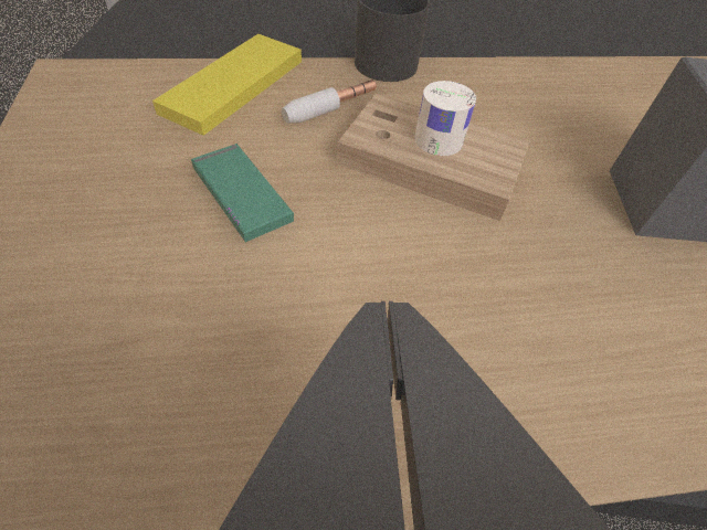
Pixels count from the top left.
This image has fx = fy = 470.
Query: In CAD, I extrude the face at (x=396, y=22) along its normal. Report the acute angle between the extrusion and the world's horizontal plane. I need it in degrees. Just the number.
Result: 0
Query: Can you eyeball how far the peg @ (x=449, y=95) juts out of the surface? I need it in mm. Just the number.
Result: 26
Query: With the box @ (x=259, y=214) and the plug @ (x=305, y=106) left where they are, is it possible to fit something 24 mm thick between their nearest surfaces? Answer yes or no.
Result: yes
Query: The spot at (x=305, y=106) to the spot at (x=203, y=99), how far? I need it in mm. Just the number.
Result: 57
